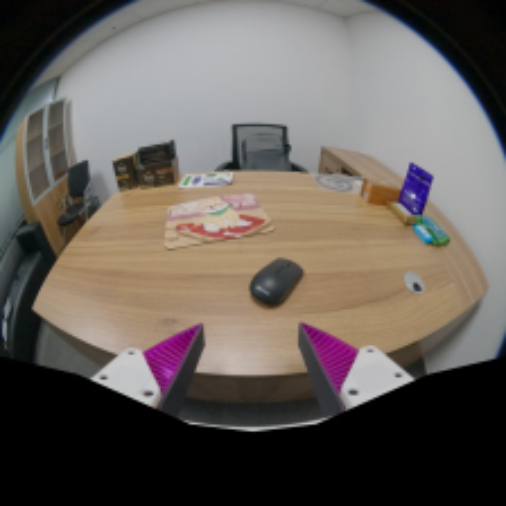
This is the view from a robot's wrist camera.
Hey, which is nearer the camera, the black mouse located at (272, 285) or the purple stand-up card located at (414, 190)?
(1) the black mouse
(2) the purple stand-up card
(1)
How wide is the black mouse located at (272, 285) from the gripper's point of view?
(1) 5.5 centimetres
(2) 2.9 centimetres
(1)
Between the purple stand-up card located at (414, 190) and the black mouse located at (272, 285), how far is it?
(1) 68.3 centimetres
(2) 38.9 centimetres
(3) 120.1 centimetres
(1)
